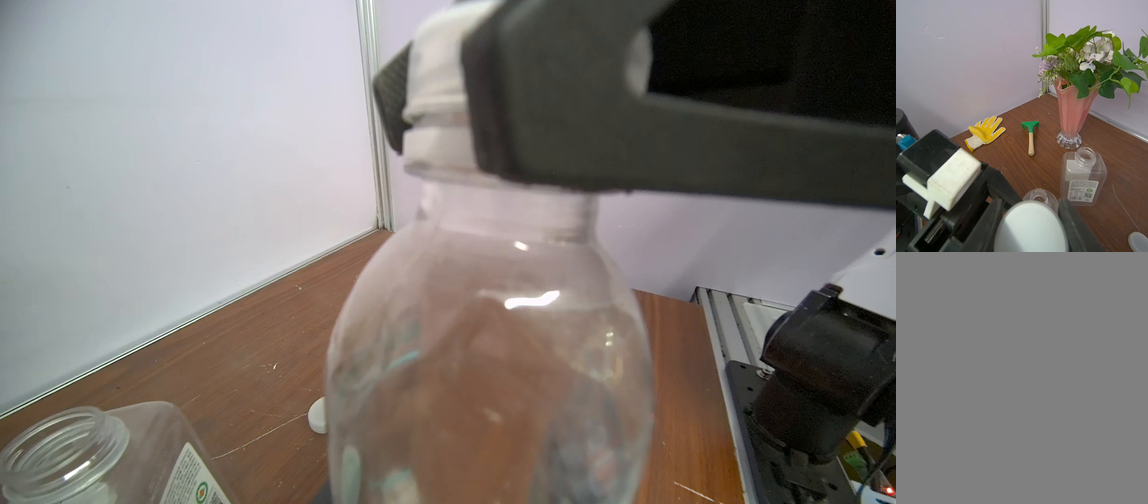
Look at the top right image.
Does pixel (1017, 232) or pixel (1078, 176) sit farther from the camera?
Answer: pixel (1078, 176)
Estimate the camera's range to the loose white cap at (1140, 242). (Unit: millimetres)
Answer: 299 mm
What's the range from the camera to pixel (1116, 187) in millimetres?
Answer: 397 mm
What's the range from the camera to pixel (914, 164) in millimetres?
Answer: 98 mm
